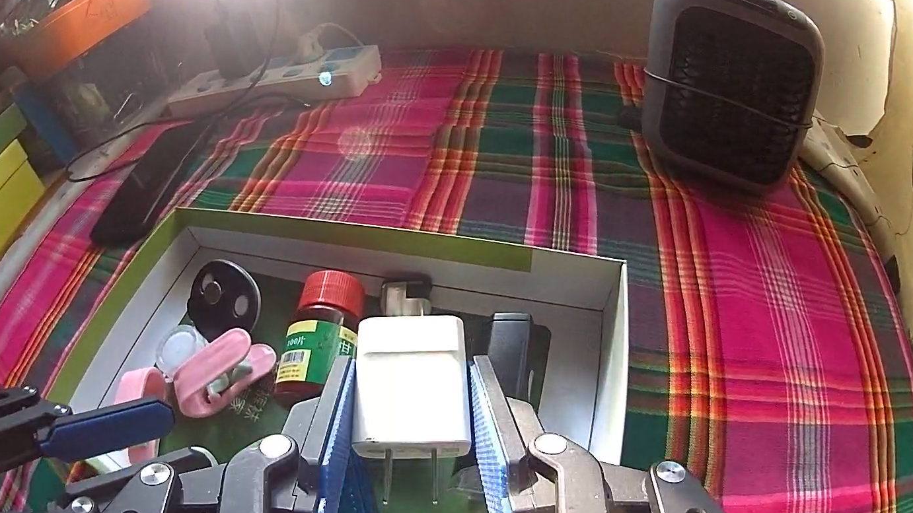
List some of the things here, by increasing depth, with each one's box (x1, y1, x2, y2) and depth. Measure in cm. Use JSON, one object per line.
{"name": "pink clip", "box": [173, 329, 277, 418], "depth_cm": 14.8}
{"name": "brown bottle", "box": [273, 270, 365, 408], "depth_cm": 14.9}
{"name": "black round object", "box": [187, 259, 262, 341], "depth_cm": 18.0}
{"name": "black smartphone", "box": [91, 118, 215, 247], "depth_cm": 28.1}
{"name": "white power strip", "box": [168, 46, 381, 118], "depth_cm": 33.1}
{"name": "black power adapter", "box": [205, 13, 266, 81], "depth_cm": 35.6}

